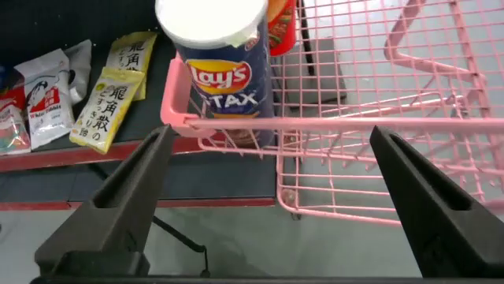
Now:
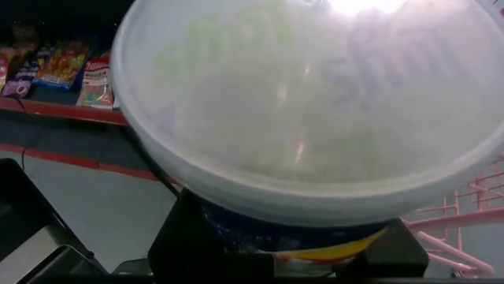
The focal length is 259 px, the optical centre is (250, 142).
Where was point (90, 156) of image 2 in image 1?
[59, 197]
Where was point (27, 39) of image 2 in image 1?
out of view
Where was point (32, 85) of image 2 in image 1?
out of view
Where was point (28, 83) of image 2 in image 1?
out of view
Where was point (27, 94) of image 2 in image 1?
out of view
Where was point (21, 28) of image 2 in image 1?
out of view
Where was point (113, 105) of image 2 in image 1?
[31, 146]
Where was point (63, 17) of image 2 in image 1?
out of view
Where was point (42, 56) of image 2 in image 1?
out of view
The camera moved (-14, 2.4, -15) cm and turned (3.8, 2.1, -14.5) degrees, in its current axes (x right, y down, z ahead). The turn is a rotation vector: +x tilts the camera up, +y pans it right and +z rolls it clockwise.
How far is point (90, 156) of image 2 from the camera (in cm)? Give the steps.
Same point in image 1: (59, 197)
Lens distortion: small
Without the rotation = (59, 197) rotated by (-3.8, -2.1, 14.5) degrees = (32, 164)
Disparity in x = 32 − 90 = -58 px
Pixels from centre = 32 − 250 = -218 px
Depth = (focal length × move right − pixels from centre × move ahead) / disparity = (259 × (-14) − (-218) × (-15)) / (-58) = (-3626 − 3270) / (-58) = -6896 / (-58) = 118.9 cm
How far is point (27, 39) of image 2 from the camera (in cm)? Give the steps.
Same point in image 1: out of view, so can't triangulate
Estimated depth ≈ 97.1 cm
